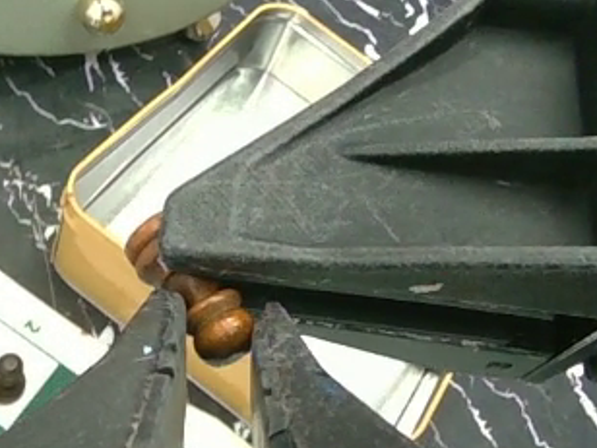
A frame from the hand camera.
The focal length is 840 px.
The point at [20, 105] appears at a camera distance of 424 mm.
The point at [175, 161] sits 436 mm from the camera.
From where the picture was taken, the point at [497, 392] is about 436 mm away.
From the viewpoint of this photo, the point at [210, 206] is 139 mm away.
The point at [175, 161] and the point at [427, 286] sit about 312 mm from each other.
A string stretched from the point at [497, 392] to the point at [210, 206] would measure 331 mm.
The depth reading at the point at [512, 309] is 145 mm.
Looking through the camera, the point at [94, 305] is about 381 mm away.
